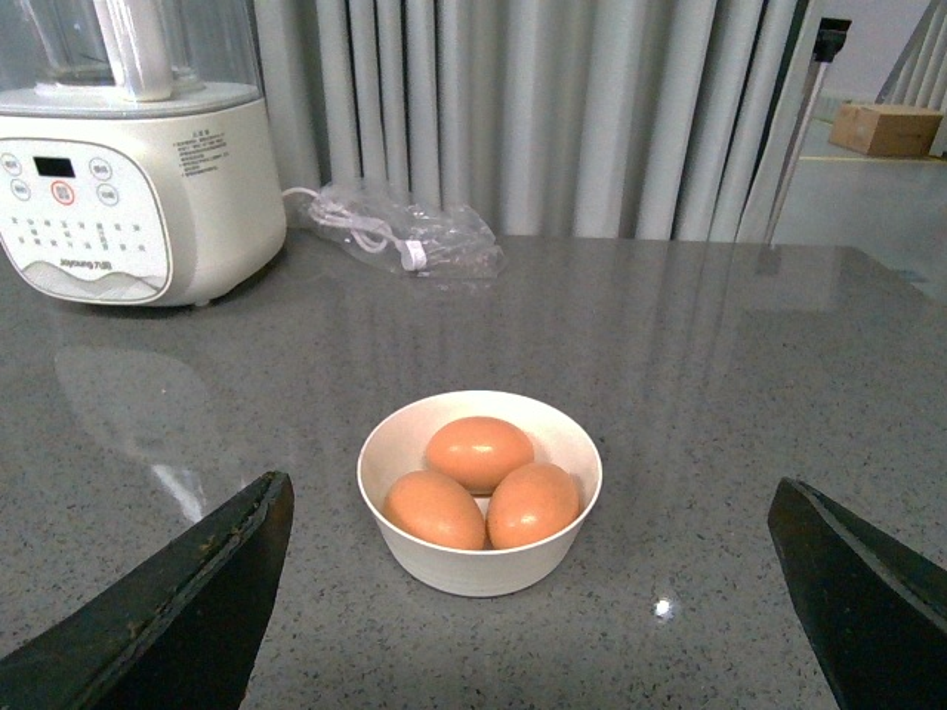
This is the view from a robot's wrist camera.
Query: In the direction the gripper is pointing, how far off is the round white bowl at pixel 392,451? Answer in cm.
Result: 17.5
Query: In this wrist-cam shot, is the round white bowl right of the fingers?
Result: No.
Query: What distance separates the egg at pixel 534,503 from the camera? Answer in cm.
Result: 26.6
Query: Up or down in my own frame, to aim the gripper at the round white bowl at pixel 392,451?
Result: down
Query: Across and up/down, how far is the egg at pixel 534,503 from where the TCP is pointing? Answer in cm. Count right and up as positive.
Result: 1.9, -11.9
